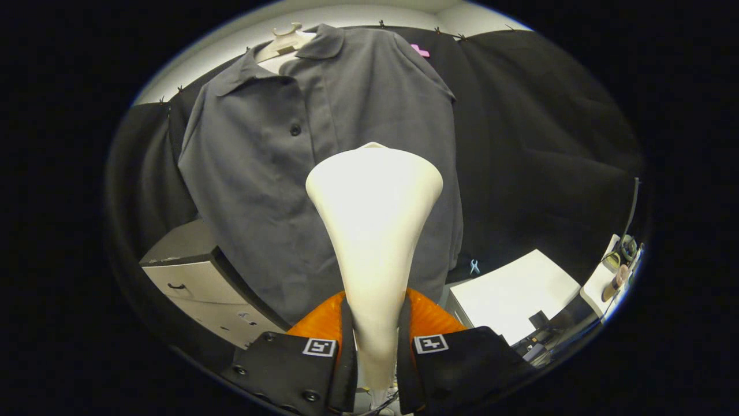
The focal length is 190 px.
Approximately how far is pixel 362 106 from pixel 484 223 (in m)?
1.232

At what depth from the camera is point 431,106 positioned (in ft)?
0.703

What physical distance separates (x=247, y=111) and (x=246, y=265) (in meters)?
0.294

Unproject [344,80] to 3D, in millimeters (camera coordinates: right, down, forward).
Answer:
(-43, -225, 205)

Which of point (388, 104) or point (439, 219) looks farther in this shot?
point (439, 219)

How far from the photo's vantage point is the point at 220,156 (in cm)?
21.3

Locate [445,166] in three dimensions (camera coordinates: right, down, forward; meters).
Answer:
(0.100, -0.078, 0.244)

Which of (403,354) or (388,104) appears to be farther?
(388,104)

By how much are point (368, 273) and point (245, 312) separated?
462mm

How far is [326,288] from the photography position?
0.995 feet

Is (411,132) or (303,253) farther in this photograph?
(303,253)

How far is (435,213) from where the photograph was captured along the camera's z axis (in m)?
0.269

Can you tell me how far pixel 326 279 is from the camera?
0.300 m

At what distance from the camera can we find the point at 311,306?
305 mm

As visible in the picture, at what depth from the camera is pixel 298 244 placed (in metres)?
0.279

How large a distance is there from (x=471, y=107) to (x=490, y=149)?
324 millimetres

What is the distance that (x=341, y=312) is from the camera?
4.05 inches

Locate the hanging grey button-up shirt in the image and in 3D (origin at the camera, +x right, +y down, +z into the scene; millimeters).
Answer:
(260, 173), at (-167, -72, 236)

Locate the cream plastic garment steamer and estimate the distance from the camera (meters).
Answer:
(374,231), 0.117 meters
